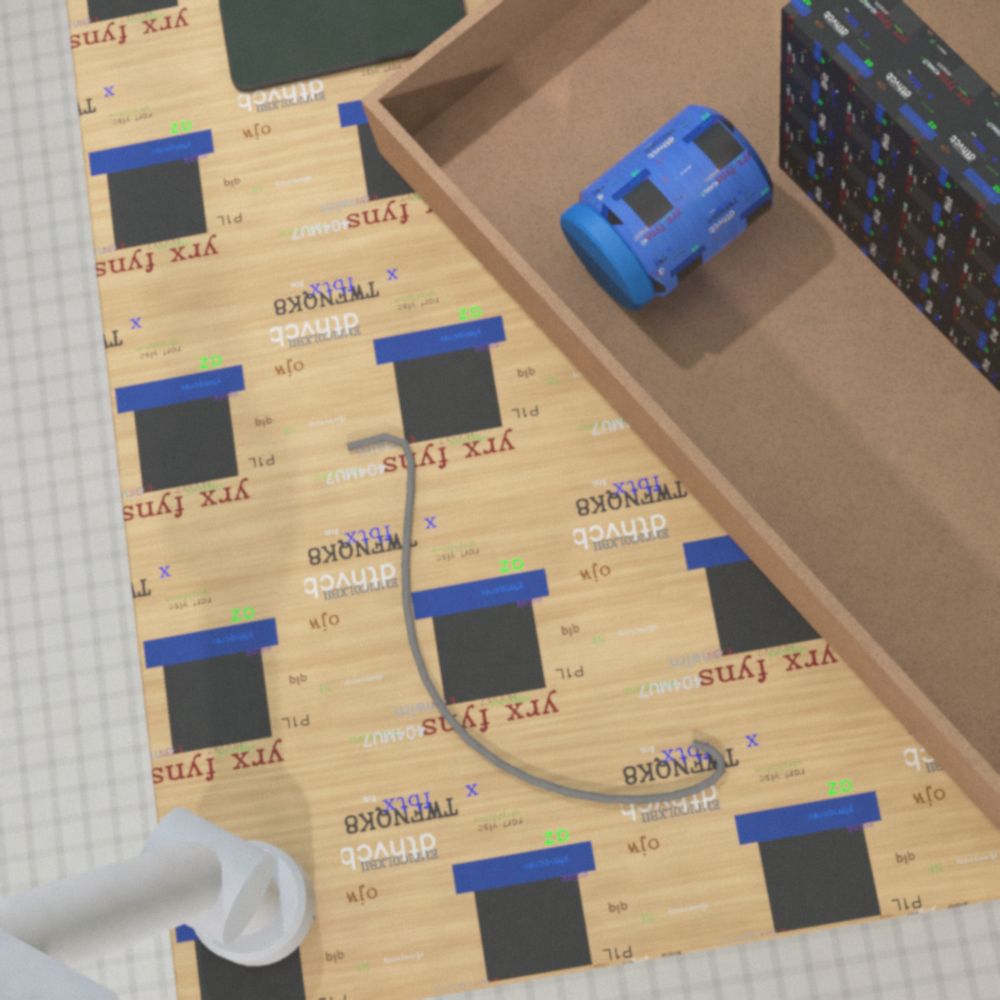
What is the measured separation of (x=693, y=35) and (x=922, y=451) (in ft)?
1.04

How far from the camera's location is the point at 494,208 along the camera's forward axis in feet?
4.78

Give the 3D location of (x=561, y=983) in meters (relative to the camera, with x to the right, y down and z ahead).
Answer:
(0.060, 0.475, 2.238)

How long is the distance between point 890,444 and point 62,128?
4.758 ft

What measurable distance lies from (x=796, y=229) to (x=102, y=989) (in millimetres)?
753

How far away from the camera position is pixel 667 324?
142.2 cm

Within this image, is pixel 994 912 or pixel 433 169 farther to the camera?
pixel 994 912

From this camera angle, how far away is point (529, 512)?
4.592 ft

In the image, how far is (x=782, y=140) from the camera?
4.602 ft

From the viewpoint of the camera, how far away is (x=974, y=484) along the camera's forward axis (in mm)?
1371

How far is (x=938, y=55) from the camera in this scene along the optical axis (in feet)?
4.04

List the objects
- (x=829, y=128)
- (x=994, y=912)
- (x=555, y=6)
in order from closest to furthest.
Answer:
(x=829, y=128), (x=555, y=6), (x=994, y=912)

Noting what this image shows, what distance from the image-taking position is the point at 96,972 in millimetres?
2291

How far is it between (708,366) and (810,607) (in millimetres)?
177

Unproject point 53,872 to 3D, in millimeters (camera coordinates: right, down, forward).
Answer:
(-456, 381, 2326)

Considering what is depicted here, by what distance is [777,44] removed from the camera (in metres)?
1.47

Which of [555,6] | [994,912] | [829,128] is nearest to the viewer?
[829,128]

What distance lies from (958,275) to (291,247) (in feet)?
1.42

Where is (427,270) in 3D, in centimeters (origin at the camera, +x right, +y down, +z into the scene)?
(-4.6, -14.7, 145.4)

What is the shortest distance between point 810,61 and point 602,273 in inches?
7.91

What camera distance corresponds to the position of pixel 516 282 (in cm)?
139.4

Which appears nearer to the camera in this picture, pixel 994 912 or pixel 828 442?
pixel 828 442

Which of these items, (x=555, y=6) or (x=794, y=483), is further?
(x=555, y=6)
